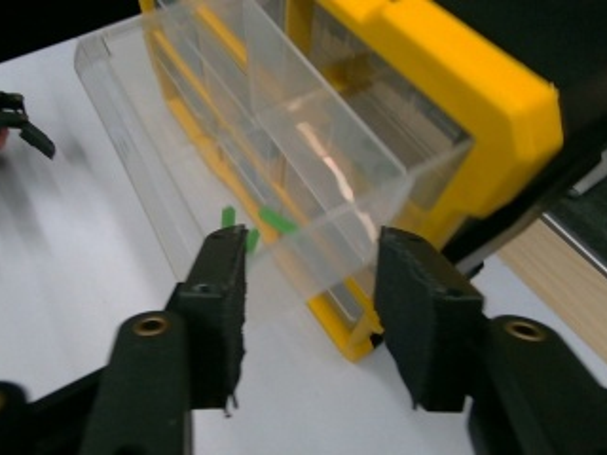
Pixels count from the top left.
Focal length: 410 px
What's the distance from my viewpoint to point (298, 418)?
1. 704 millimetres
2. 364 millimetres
2.
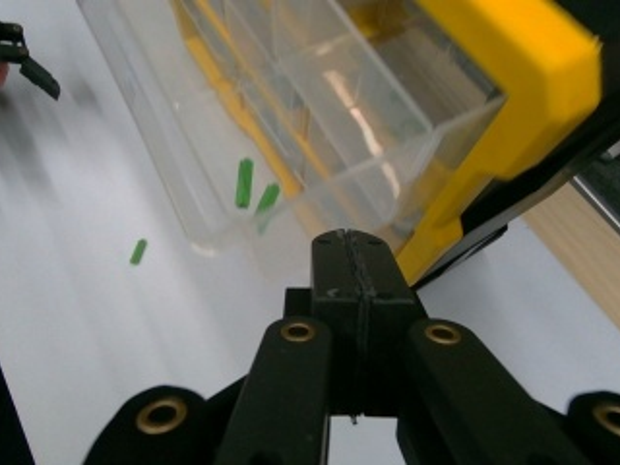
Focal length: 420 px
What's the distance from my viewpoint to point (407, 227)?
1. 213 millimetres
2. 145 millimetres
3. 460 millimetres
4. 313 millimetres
1.
